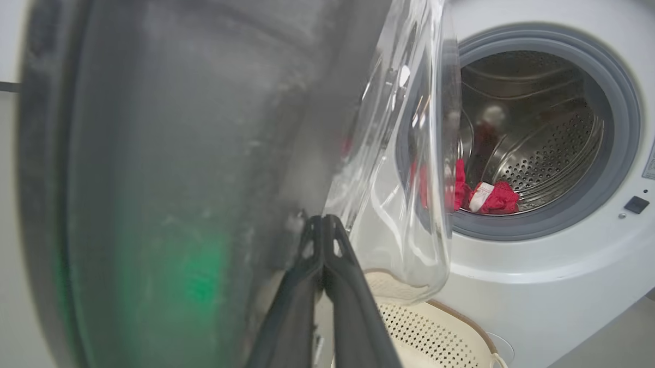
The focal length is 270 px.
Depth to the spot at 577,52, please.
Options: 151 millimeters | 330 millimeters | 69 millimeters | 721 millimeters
330 millimeters
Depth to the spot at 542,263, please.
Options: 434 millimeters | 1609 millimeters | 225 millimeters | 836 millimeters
434 millimeters
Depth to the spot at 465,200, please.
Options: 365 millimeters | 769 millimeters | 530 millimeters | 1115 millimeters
530 millimeters
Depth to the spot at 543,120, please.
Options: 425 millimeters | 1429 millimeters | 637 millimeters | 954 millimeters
637 millimeters
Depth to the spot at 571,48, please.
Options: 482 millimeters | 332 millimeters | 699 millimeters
332 millimeters
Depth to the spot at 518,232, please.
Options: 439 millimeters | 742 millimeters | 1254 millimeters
439 millimeters
